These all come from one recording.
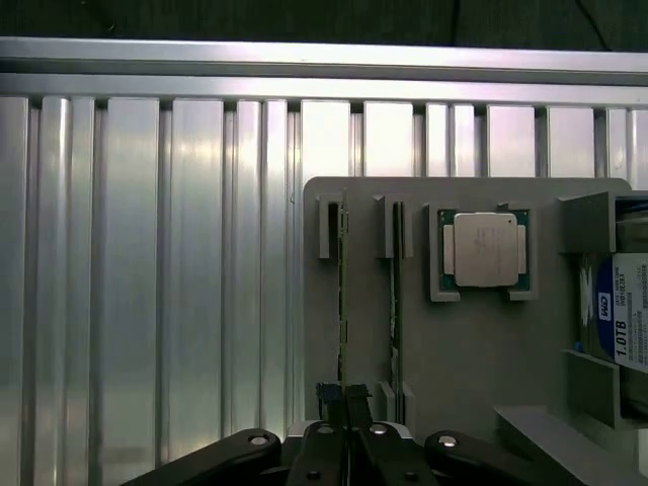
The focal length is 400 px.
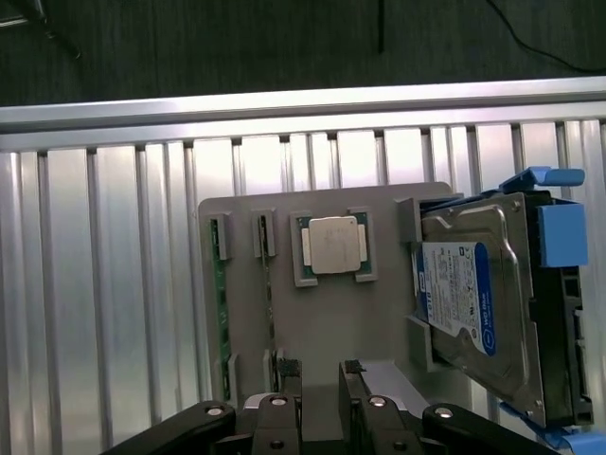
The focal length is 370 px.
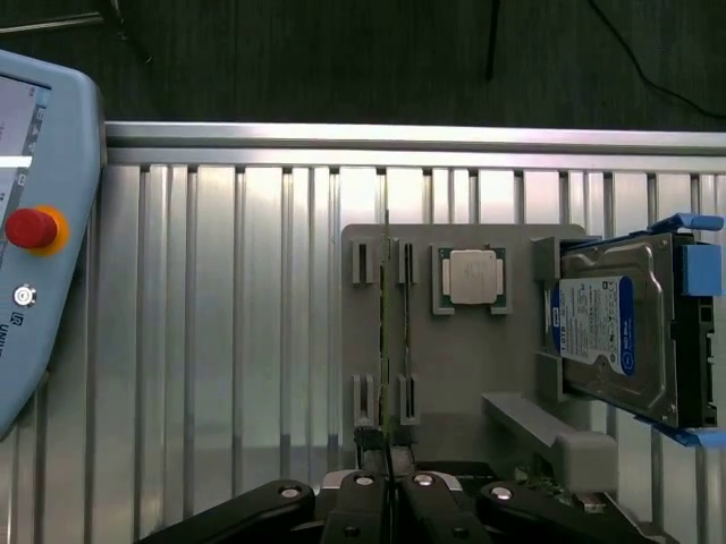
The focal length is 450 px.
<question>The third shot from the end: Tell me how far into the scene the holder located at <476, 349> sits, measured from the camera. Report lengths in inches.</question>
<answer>Approx. 9.5 inches.</answer>
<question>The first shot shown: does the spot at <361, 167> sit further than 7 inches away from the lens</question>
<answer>Yes.</answer>
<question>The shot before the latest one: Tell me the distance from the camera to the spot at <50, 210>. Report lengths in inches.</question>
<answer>Approx. 11.8 inches.</answer>
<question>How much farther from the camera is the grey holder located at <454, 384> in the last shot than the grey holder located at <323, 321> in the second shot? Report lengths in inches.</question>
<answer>2.8 inches.</answer>
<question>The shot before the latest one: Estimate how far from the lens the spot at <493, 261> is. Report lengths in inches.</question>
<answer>Approx. 7.2 inches.</answer>
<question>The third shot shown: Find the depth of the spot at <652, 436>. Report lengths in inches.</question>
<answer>Approx. 15.1 inches.</answer>
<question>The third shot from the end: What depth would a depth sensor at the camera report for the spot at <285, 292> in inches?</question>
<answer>Approx. 9.8 inches.</answer>
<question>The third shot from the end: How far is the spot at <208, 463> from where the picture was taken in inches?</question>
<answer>Approx. 3.5 inches.</answer>
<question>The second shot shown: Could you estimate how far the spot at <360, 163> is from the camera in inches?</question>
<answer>Approx. 12.3 inches.</answer>
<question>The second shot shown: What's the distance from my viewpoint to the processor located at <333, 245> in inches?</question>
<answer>Approx. 11.3 inches.</answer>
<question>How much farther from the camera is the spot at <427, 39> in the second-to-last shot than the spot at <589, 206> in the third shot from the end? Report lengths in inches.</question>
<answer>38.6 inches.</answer>
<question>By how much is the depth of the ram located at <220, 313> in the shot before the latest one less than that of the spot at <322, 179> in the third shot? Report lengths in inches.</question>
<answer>4.0 inches.</answer>
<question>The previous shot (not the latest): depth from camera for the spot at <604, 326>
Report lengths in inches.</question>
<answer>Approx. 12.5 inches.</answer>
